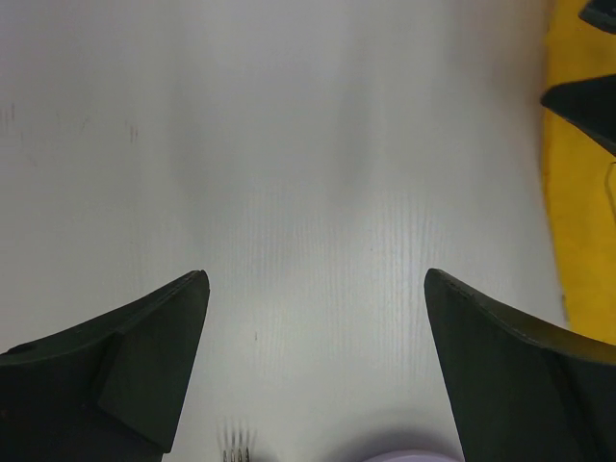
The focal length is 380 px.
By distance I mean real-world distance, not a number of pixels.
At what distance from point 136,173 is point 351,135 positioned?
178 millimetres

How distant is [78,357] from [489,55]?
362 millimetres

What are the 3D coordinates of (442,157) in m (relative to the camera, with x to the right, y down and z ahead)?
(0.113, -0.065, 0.326)

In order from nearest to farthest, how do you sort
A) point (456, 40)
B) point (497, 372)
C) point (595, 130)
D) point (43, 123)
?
point (497, 372) → point (595, 130) → point (43, 123) → point (456, 40)

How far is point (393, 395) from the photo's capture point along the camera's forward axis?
353 millimetres

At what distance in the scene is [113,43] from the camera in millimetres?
286

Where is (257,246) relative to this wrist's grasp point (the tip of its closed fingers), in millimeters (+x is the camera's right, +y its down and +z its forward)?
(-48, -6, 169)

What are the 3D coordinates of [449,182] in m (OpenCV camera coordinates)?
(0.120, -0.043, 0.330)

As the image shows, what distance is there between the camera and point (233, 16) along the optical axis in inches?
11.52

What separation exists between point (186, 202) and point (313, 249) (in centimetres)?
11.2

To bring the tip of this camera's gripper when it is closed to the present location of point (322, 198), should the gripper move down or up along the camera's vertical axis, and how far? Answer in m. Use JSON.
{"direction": "up", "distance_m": 0.047}

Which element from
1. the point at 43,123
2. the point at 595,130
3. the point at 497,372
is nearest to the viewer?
the point at 497,372

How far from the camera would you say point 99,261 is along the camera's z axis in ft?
1.00

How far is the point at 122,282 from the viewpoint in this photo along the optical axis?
310 mm

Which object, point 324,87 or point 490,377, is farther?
point 324,87

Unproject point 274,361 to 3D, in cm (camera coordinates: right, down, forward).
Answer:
(-3.4, 11.6, 33.4)

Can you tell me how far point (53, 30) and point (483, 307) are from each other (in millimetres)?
346

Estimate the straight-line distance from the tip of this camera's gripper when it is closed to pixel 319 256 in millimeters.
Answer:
176

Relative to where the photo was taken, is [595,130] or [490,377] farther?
[595,130]

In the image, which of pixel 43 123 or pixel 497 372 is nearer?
pixel 497 372

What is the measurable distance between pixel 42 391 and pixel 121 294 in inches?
10.87

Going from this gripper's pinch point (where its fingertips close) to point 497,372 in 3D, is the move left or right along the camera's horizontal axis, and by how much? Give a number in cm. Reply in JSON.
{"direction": "right", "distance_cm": 4.3}

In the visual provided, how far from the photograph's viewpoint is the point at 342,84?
12.14 inches

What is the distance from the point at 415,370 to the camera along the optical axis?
0.35 metres

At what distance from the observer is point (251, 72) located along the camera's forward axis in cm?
29.9

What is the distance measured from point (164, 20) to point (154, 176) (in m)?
0.12

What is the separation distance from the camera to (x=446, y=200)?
0.33 meters
